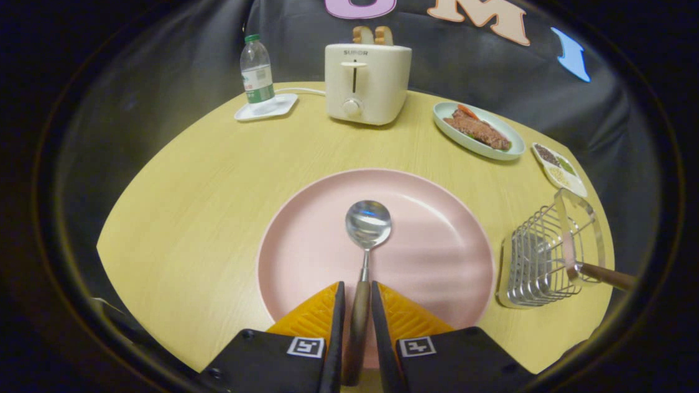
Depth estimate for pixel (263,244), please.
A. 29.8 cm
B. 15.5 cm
B
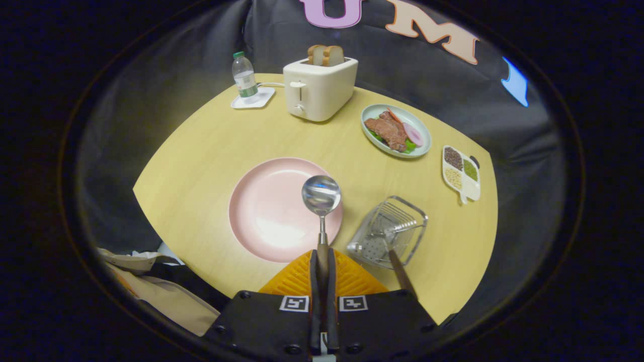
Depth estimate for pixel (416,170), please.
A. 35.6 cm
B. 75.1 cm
A
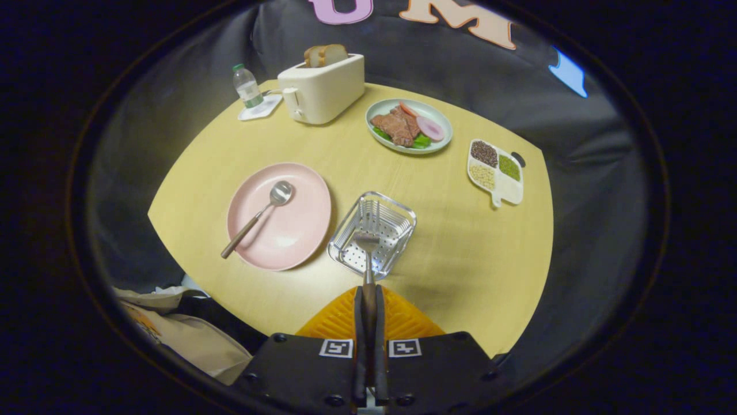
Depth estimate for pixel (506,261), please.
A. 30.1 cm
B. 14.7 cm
A
